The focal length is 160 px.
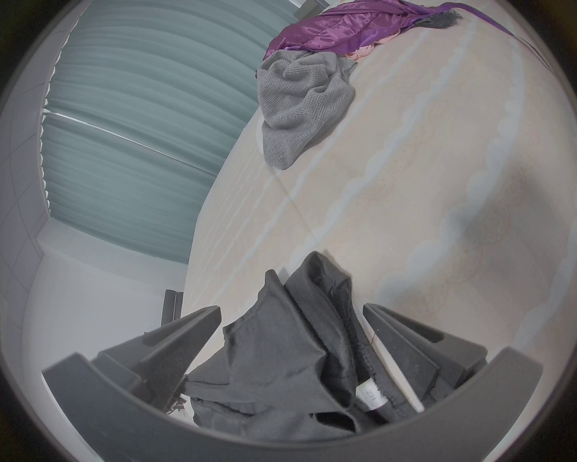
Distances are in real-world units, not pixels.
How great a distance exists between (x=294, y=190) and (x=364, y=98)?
0.15 m

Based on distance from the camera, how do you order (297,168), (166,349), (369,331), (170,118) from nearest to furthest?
(166,349), (369,331), (297,168), (170,118)

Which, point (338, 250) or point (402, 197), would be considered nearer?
point (402, 197)

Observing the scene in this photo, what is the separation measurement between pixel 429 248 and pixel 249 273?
0.21 meters

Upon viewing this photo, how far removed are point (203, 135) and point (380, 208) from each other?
1.54 meters

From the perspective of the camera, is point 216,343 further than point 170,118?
No

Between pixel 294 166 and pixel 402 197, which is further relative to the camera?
pixel 294 166

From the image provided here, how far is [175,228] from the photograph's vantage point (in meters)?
1.76

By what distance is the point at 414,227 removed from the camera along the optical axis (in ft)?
0.27

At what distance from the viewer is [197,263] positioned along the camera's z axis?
0.63 meters

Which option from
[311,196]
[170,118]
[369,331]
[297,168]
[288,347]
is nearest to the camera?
[369,331]

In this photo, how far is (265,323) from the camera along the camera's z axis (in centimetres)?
15.0

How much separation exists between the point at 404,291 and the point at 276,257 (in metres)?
0.13

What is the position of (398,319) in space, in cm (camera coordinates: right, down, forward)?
(5.4, 4.4, 6.1)

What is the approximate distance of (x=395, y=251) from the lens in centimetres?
8.7

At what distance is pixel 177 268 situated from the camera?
216.9cm

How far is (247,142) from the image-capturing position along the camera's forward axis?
587 millimetres

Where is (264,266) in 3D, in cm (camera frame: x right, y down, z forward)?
(-2.9, 4.5, 19.3)

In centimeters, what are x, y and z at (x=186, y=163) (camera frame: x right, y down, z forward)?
(-97.4, -64.0, 125.6)

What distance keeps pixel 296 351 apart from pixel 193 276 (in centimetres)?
70.7

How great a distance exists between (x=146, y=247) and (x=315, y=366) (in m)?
2.74

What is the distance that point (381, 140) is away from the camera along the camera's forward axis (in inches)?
4.50

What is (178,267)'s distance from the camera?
7.170 feet
